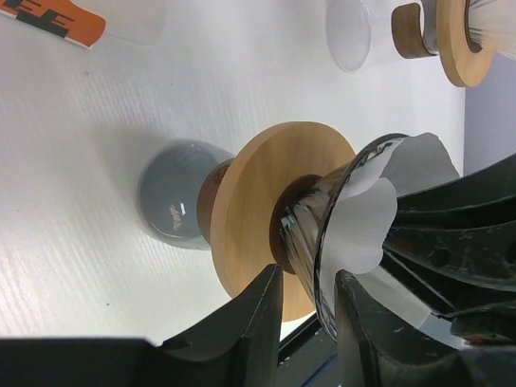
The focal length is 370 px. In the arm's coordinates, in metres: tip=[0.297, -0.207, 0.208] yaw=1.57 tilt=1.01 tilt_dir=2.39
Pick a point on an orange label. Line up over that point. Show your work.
Orange label: at (60, 18)
Going straight down, the gripper lands at: (229, 252)
Gap right in the picture: about -0.035 m
Gap up in the picture: about 0.123 m
Picture right, in the arm's axes = (cos(yaw), sin(yaw)) = (cos(1.57), sin(1.57)) = (0.001, 1.000)
Picture up, in the arm's axes = (-sin(yaw), cos(yaw)) = (-1.000, 0.001)
Move = gap right * picture right + gap up * picture up = -0.035 * (0.001, 1.000) + 0.123 * (-1.000, 0.001) = (-0.123, -0.035) m
Target = tip + move = (0.297, -0.207) + (-0.123, -0.035) = (0.174, -0.242) m
Distance to move = sqrt((-0.123)^2 + (-0.035)^2) = 0.128 m
Lined up already (within 0.02 m)? 0.128 >= 0.02, so no
